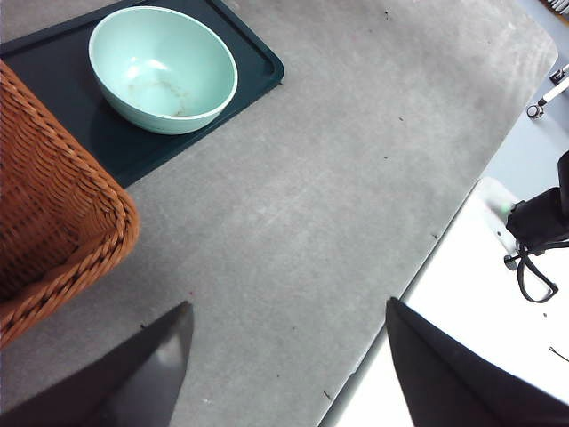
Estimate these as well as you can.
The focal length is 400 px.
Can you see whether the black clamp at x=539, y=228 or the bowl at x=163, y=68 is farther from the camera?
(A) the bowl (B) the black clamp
B
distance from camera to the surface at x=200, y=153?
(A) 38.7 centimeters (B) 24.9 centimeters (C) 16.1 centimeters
A
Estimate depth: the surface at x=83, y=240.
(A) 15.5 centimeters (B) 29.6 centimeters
B
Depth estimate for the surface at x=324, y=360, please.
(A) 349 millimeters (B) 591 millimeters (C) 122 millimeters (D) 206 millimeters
A
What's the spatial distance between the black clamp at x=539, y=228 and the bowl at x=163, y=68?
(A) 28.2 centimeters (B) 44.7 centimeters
B
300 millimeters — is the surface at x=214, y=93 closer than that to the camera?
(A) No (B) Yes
A
